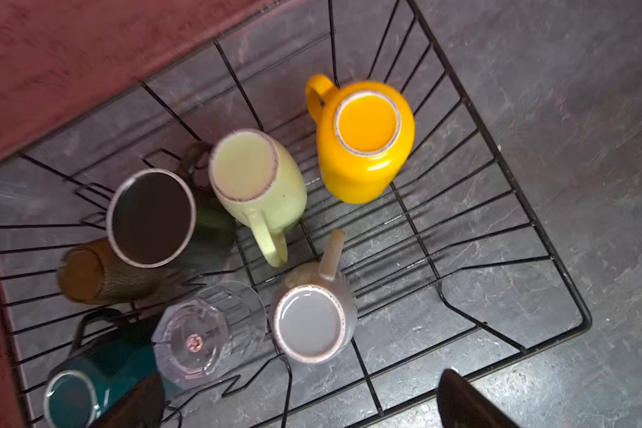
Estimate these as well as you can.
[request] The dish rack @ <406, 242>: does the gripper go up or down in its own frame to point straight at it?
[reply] Down.
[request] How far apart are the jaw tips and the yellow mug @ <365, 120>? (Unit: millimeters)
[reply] Roughly 187 mm.
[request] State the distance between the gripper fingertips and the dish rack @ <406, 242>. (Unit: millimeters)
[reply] Roughly 264 mm.
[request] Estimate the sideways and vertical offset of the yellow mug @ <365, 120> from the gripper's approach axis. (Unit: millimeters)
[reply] Right by 52 mm, then up by 60 mm.
